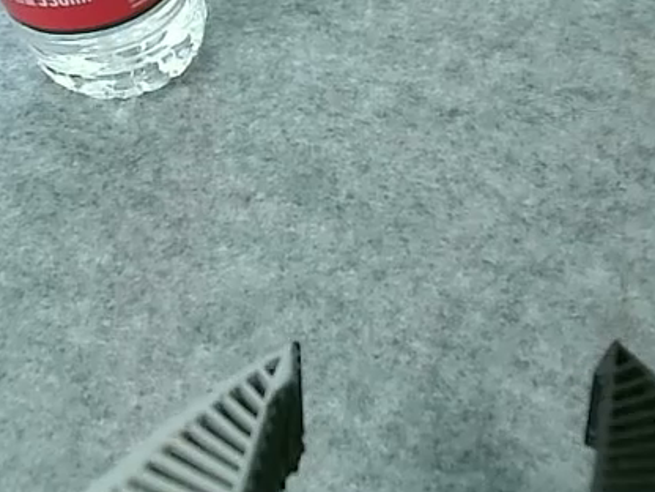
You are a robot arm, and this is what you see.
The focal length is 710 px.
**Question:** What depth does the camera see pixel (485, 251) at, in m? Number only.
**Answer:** 0.199

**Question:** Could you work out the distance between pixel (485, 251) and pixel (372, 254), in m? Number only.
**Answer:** 0.032

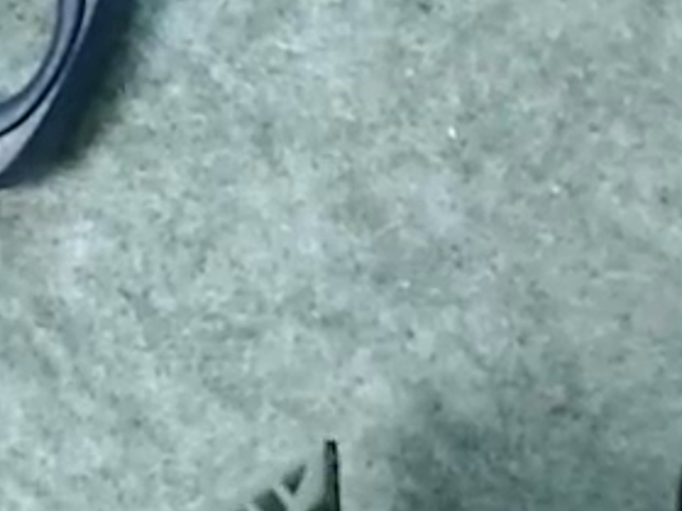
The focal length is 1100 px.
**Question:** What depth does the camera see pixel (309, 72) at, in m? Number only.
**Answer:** 0.124

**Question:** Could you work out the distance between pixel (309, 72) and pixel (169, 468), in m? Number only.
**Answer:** 0.048

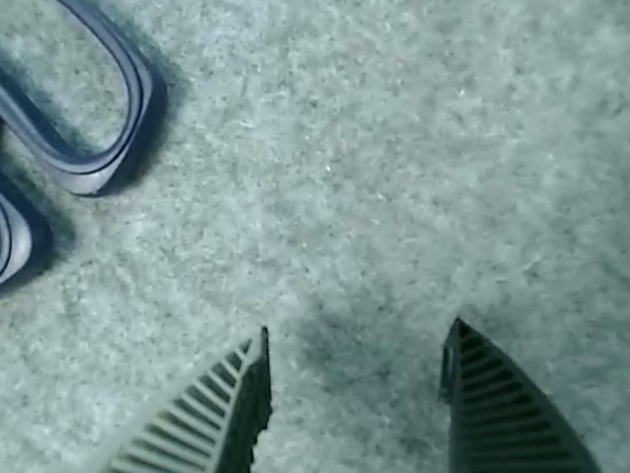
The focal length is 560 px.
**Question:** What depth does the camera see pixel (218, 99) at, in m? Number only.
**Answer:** 0.125

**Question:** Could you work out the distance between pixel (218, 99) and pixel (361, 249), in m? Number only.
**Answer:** 0.045

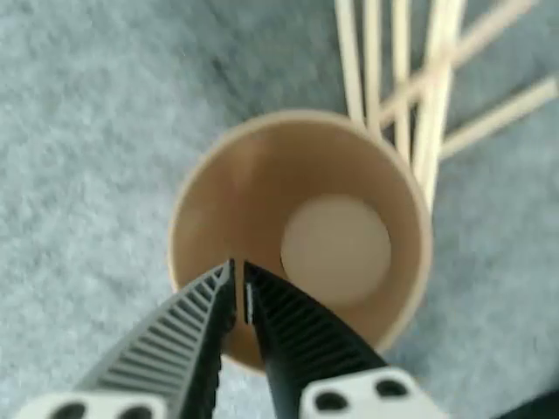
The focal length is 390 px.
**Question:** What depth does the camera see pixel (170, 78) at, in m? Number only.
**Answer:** 0.159

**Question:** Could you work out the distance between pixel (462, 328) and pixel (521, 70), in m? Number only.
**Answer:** 0.141

